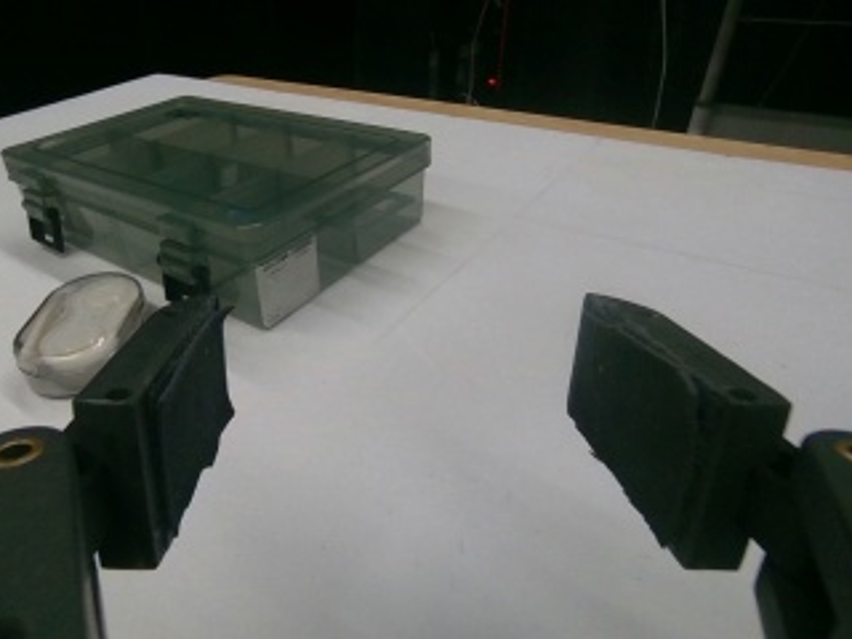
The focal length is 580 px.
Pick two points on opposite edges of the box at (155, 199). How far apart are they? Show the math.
Actual size ≈ 21.1 cm
Opposite edges: (8, 176), (394, 238)
Size in pixels = sqrt((394 - 8)^2 + (238 - 176)^2) = 391 px
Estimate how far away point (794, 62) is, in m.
1.254
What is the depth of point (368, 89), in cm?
147.7
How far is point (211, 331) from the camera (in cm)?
9.1
